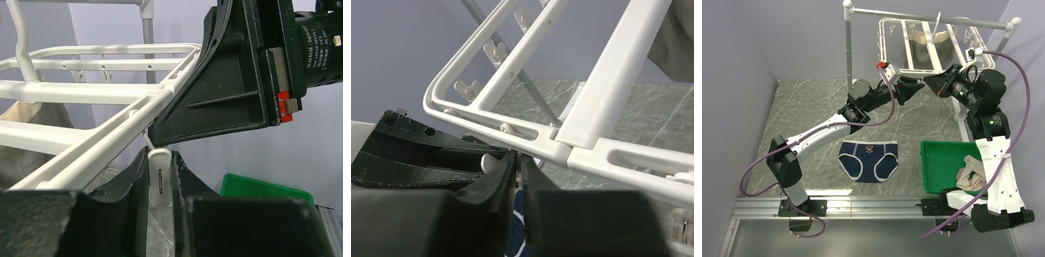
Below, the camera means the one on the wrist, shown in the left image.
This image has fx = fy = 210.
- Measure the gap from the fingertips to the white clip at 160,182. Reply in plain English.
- About 2.5 cm from the white clip at 160,182.
